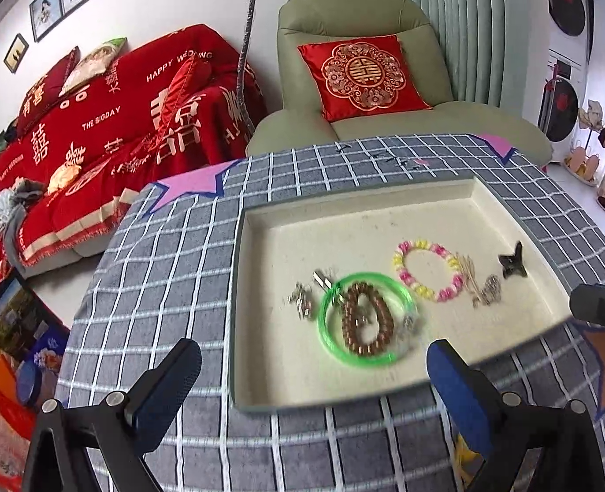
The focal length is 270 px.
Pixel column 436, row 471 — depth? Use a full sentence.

The depth of pixel column 436, row 471 is 11.5 cm.

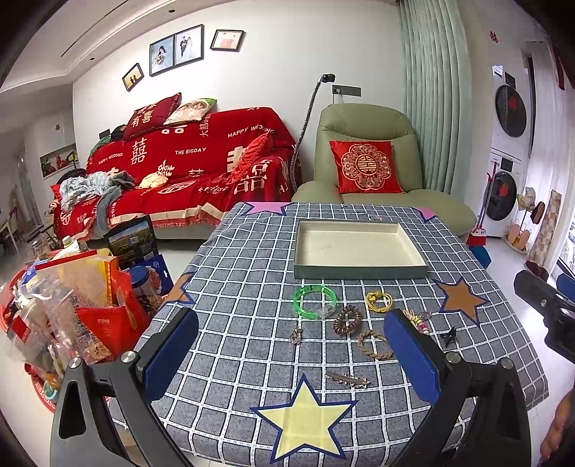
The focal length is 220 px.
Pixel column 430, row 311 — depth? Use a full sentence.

The depth of pixel column 430, row 311 is 34.1 cm.

